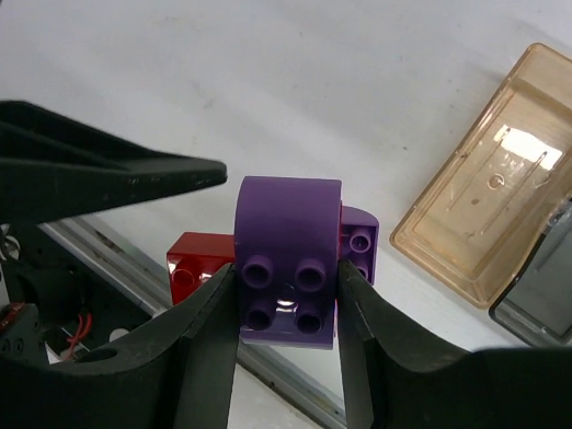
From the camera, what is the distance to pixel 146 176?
13.7cm

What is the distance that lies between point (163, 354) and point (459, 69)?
336 millimetres

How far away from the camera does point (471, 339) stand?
34.4cm

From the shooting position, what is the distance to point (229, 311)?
0.121 m

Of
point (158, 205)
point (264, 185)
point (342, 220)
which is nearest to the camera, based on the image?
point (264, 185)

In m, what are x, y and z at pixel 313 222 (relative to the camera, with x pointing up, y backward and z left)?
(-0.002, -0.128, -0.008)

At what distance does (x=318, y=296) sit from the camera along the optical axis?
0.433 ft

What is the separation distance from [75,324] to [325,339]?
15.89 inches

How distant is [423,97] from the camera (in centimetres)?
34.6

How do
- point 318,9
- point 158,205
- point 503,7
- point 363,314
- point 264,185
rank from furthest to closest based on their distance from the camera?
point 158,205 → point 318,9 → point 503,7 → point 264,185 → point 363,314

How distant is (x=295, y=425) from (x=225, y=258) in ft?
0.978

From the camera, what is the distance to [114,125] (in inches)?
17.38

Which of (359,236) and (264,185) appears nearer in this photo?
(264,185)

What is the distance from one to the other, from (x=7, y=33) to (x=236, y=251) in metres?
0.498

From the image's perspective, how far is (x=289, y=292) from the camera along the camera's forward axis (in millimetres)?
132

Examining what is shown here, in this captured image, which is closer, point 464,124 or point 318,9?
point 464,124

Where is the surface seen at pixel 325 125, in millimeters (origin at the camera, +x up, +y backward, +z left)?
(77, -373, -35)

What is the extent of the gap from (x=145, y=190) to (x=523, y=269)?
245 millimetres

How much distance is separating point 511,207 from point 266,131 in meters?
0.213

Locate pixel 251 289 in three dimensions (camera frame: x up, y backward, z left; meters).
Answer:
(-0.023, -0.133, 0.010)

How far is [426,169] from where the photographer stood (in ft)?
1.142

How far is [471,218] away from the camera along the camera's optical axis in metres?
0.339

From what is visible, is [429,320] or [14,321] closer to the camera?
[14,321]
